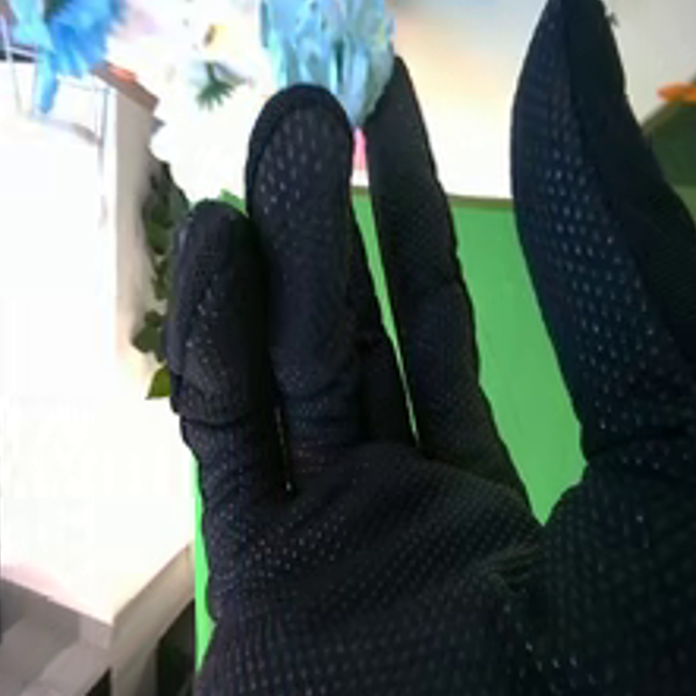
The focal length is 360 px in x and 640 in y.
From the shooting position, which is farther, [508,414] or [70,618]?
[70,618]

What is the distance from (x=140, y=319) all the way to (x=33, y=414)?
2.827 ft

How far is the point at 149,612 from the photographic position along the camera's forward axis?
10.557ft

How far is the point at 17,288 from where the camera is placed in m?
2.661

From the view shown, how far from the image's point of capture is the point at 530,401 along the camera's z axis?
2.378 feet

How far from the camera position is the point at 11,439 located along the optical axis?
109.09 inches

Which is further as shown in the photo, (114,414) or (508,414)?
(114,414)

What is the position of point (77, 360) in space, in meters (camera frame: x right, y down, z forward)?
(-2.054, 0.053, 2.682)

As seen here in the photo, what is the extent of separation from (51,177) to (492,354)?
315.5 cm

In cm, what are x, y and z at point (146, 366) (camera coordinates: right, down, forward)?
(-170.4, 8.9, 299.7)

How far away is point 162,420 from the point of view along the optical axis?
10.563 ft

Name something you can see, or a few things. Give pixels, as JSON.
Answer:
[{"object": "white flower", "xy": [215, 58]}, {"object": "deeper blue bloom", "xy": [64, 33]}]

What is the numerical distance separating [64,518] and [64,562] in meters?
0.209

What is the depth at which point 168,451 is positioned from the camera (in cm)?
332.5

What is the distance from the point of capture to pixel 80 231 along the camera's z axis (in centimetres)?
260.4

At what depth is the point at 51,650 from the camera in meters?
2.809

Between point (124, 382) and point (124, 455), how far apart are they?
0.341 meters
